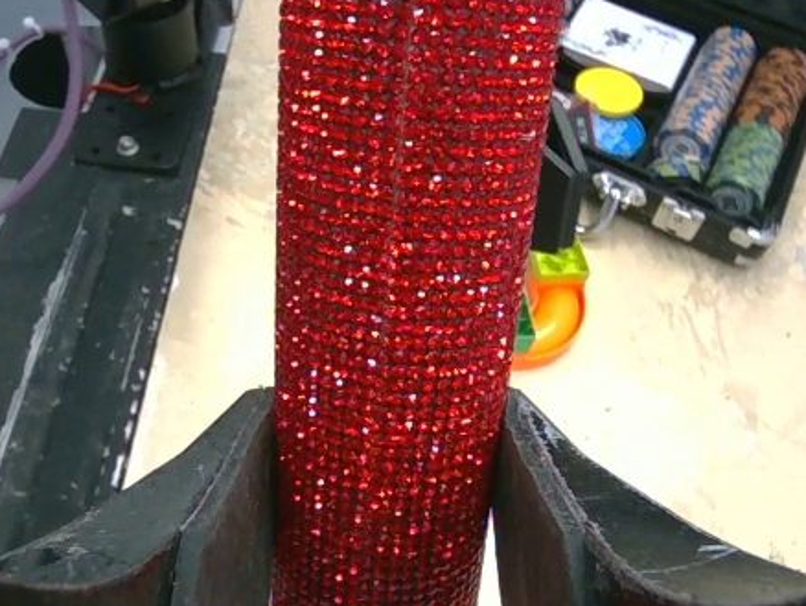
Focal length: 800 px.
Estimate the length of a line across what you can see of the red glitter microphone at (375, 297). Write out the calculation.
Real span ≈ 3.3 cm
Endpoints: (278, 295), (517, 300)
Span in pixels = sqrt((517 - 278)^2 + (300 - 295)^2) = 239 px
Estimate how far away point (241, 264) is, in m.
0.502
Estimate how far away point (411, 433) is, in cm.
11.0
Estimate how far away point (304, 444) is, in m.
0.116
